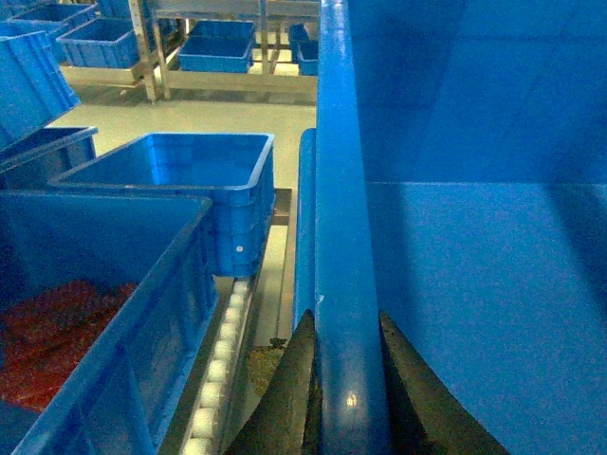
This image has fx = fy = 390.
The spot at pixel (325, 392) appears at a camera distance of 7.8 cm.
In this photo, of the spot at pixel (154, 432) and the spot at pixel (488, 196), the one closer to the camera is the spot at pixel (488, 196).
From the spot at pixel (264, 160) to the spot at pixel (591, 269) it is 55.3 cm.
